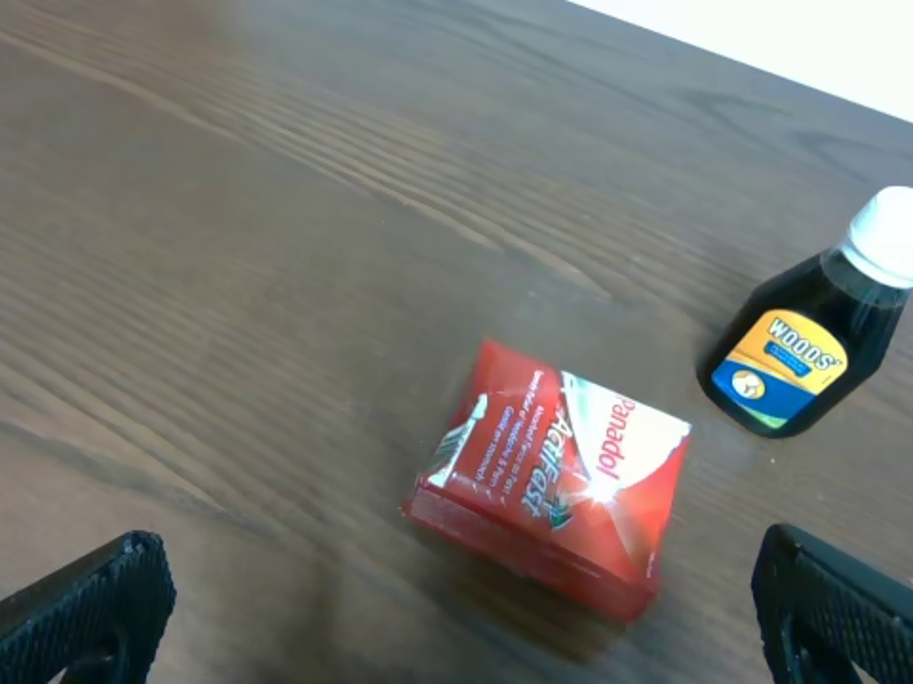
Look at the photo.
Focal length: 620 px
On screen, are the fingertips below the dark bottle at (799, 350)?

Yes.

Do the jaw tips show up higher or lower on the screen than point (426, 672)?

In the photo, the jaw tips appear higher than point (426, 672).

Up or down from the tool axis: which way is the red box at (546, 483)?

It's down in the gripper's frame.

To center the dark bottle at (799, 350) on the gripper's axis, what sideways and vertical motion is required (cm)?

Move 13.5cm right and 3.4cm down.

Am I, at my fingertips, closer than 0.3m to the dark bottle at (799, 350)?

Yes

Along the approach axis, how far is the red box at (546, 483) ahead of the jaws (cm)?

I'd say 9.2cm.

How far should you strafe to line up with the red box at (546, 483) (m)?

From here, 0.033m right.

